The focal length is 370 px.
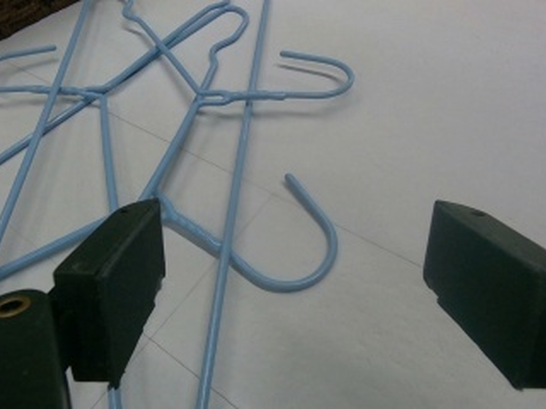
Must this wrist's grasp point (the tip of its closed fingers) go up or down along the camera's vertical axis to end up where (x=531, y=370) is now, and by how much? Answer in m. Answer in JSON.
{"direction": "down", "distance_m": 0.024}

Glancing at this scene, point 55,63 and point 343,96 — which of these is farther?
point 55,63

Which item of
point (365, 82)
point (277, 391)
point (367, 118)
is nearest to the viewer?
point (277, 391)

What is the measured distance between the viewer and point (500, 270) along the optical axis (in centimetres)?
7.5

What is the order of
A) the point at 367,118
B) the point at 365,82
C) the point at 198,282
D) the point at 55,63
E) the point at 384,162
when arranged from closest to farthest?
the point at 198,282
the point at 384,162
the point at 367,118
the point at 365,82
the point at 55,63

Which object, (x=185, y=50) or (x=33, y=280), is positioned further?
(x=185, y=50)

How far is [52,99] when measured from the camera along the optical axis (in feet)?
0.80

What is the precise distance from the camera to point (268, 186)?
20.1 centimetres

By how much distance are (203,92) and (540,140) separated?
0.21m

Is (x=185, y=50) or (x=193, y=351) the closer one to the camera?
(x=193, y=351)

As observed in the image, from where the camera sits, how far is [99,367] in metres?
0.07

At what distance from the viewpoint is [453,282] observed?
0.09 metres

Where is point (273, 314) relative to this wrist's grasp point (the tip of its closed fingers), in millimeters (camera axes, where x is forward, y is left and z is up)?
(45, 5, -40)

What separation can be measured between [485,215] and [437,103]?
6.83 inches

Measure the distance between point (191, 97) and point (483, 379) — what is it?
0.728ft

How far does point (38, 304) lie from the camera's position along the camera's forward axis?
0.06 m

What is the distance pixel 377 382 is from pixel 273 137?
14.2 cm

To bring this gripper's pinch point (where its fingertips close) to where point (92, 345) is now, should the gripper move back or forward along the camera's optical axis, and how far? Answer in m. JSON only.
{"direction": "back", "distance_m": 0.047}

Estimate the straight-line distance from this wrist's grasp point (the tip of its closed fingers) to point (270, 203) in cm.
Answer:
8.2

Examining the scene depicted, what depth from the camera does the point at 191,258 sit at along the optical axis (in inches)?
6.90

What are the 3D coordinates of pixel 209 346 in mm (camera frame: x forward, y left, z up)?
(147, 26, -57)

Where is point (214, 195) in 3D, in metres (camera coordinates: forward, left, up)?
(0.198, 0.032, 0.005)

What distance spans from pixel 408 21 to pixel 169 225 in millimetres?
256

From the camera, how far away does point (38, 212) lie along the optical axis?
0.19 m

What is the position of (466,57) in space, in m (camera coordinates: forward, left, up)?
(0.270, -0.139, 0.106)

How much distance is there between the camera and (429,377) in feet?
0.46
